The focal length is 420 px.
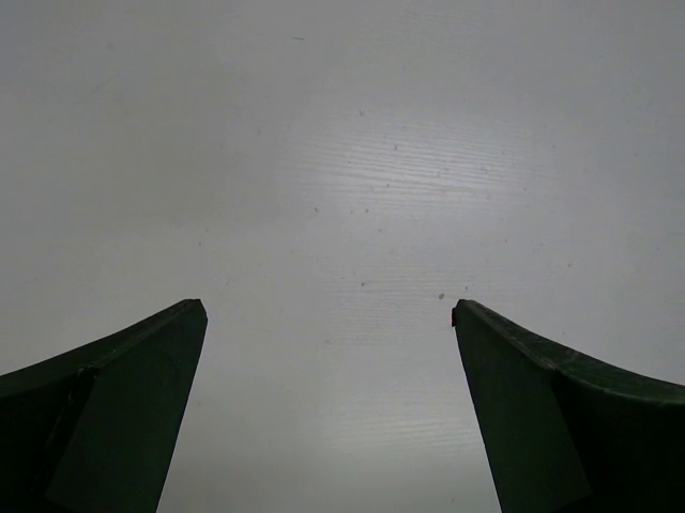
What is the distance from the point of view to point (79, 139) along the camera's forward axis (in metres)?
0.324

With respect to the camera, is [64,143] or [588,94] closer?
[64,143]

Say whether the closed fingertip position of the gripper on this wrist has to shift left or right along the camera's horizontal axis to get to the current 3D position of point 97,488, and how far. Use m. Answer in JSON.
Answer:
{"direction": "left", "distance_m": 0.045}

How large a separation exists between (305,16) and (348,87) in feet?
0.229

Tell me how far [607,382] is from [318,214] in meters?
0.291

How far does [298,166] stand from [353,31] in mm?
129

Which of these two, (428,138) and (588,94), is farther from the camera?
(588,94)

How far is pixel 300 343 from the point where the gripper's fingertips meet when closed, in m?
0.205

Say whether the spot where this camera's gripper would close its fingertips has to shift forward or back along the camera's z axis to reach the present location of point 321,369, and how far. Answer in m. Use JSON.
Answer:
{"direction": "forward", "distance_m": 0.198}

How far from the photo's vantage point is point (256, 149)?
13.57 inches

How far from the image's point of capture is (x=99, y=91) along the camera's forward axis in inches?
12.89

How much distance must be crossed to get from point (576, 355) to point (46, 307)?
35.9 centimetres

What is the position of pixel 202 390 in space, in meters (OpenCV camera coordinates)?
(-0.114, 0.102, 0.333)

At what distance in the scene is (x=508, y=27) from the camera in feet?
1.254

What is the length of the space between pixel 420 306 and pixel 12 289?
0.321 metres

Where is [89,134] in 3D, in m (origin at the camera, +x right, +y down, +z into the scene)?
(-0.201, -0.101, 0.325)

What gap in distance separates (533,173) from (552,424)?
0.345m

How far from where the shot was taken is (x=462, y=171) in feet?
1.217

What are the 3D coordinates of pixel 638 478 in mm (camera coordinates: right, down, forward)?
(44, 32, 62)

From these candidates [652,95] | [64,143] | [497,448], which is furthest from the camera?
[652,95]

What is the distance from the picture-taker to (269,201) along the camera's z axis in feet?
1.131

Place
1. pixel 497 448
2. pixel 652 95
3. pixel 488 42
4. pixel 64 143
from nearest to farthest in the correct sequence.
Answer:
1. pixel 497 448
2. pixel 64 143
3. pixel 488 42
4. pixel 652 95

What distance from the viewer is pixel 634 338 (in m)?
0.392

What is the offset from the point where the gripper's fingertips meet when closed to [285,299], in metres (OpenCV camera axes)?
(-0.044, 0.014, 0.195)

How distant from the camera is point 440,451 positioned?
0.361 metres

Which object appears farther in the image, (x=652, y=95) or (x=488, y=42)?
(x=652, y=95)

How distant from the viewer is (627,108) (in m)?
0.398
